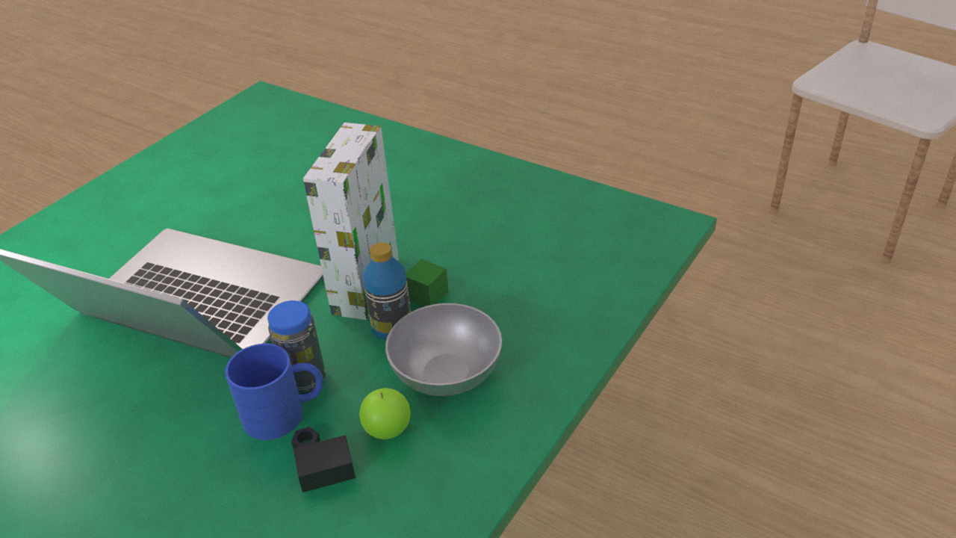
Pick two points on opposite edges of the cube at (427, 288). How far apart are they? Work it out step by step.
Actual size: about 7.2 cm
Edges: (424, 260), (430, 305)
Size in the image = sqrt((430 - 424)^2 + (305 - 260)^2) = 45 px
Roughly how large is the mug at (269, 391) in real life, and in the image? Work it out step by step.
Actual size: about 12.1 cm
Edges: (228, 363), (302, 414)
Size in the image = sqrt((302 - 228)^2 + (414 - 363)^2) = 90 px
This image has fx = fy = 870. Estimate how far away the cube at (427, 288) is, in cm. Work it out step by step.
Depth = focal length * actual size / size in the image = 870 * 7.2 / 45 = 139.2 cm
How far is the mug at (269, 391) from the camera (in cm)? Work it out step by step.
Depth = focal length * actual size / size in the image = 870 * 12.1 / 90 = 117.0 cm
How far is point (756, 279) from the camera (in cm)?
258.3
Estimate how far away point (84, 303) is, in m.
1.301
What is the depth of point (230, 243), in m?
1.488
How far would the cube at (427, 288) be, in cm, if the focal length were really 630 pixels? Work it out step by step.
Depth = focal length * actual size / size in the image = 630 * 7.2 / 45 = 100.8 cm
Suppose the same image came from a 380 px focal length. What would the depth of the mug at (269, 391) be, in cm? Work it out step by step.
Depth = focal length * actual size / size in the image = 380 * 12.1 / 90 = 51.1 cm
